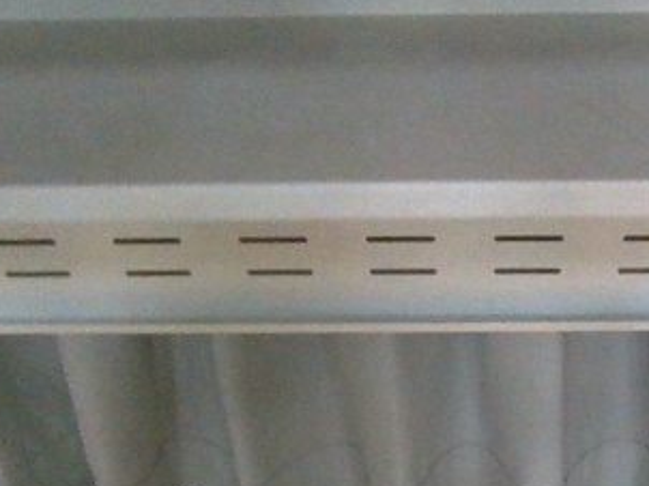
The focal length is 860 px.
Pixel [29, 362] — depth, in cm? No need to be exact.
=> 85
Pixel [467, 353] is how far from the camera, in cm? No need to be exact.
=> 77
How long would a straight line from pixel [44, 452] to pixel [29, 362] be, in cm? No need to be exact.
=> 9
